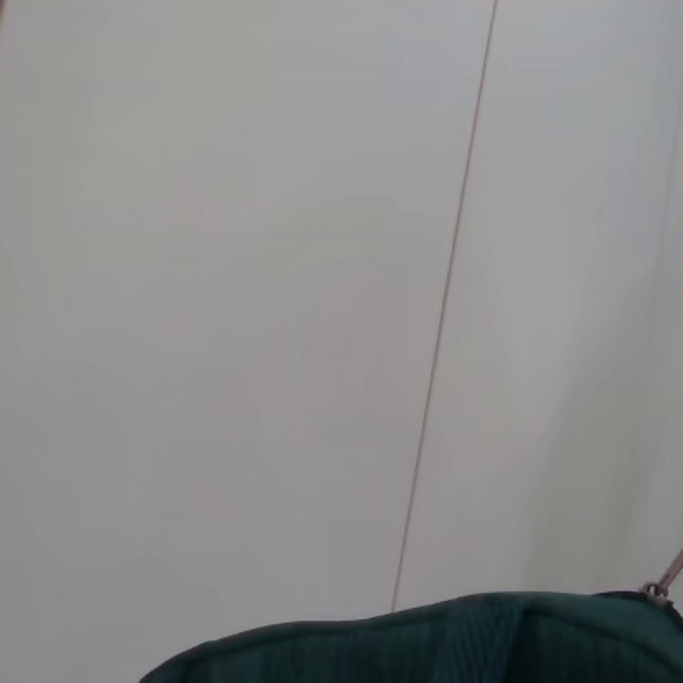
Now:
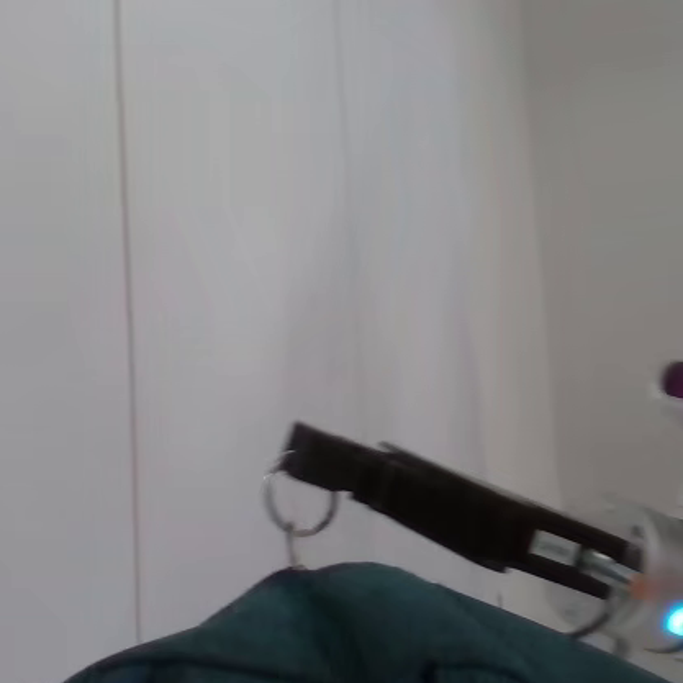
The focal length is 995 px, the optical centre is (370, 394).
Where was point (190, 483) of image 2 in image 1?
[456, 516]
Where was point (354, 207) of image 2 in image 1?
[660, 270]
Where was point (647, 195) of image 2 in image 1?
out of view
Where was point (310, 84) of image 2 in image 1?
[642, 140]
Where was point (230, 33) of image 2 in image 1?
[577, 79]
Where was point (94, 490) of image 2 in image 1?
[371, 501]
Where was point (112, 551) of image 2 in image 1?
[375, 564]
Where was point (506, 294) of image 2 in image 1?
out of view
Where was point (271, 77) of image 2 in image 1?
[606, 127]
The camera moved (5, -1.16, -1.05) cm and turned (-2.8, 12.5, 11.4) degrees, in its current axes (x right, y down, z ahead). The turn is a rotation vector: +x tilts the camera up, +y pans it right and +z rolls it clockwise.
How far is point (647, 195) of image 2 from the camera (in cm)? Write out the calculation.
Match in image 1: out of view, so can't triangulate
Estimated depth ≈ 159.9 cm
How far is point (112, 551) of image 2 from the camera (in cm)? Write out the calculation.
Match in image 1: (375, 564)
Lens distortion: small
Corrected for the turn = (375, 564) rotated by (2.8, -12.5, -11.4) degrees = (186, 535)
Disparity in x = 186 - 112 = 74 px
Pixels from centre = 186 - 370 = -184 px
Depth = (focal length × move right - pixels from centre × move ahead) / disparity = (995 × 5 - (-184) × (-1.05)) / 74 = (4975 - 193.2) / 74 = 4781.8 / 74 = 64.6 cm
